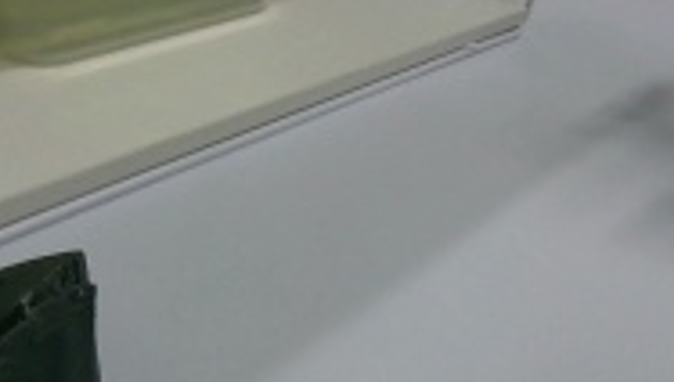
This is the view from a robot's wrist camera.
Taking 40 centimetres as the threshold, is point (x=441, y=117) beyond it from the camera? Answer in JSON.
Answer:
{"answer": false}
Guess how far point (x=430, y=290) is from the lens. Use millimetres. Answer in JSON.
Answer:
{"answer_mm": 250}
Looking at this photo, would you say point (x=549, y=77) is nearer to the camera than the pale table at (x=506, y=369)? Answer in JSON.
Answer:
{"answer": false}
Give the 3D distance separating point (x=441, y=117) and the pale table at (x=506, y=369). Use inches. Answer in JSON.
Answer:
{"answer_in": 5.8}
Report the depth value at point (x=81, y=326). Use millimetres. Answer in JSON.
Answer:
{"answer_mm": 85}
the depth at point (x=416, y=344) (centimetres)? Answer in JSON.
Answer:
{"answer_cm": 22.8}
